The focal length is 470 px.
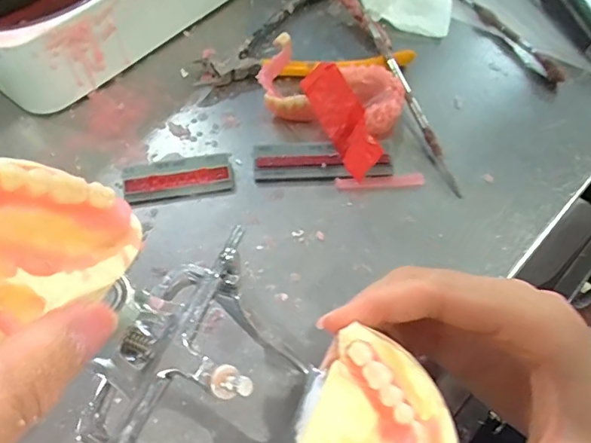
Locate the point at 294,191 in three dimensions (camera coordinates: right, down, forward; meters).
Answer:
(-0.001, -0.017, 0.271)

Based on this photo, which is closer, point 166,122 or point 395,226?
point 395,226

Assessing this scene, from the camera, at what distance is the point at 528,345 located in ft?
0.548

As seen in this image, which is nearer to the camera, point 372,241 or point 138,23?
point 372,241

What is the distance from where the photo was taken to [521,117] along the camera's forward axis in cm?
30.5

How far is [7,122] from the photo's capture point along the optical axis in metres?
0.297

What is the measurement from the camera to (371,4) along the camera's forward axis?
362mm

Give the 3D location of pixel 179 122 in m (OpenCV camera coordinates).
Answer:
(-0.074, -0.063, 0.299)

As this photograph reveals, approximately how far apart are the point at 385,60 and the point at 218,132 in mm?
122

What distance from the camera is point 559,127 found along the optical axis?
11.94 inches

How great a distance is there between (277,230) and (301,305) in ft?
0.150

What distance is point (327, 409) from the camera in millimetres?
168

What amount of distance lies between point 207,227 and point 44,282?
12.1 cm

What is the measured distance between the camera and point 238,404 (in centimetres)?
21.3

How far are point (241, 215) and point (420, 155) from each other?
0.381ft

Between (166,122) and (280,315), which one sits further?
(166,122)

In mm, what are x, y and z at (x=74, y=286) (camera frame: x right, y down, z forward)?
(-69, 20, 147)

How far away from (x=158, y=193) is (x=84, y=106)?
9.2 centimetres

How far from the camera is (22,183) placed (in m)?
0.123

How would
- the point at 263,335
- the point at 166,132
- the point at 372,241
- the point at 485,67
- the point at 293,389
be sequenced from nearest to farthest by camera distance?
the point at 263,335 → the point at 293,389 → the point at 372,241 → the point at 166,132 → the point at 485,67

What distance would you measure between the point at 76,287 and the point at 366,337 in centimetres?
9.9

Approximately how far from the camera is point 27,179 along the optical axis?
124 millimetres

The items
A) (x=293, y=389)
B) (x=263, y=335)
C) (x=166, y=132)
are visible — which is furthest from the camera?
(x=166, y=132)
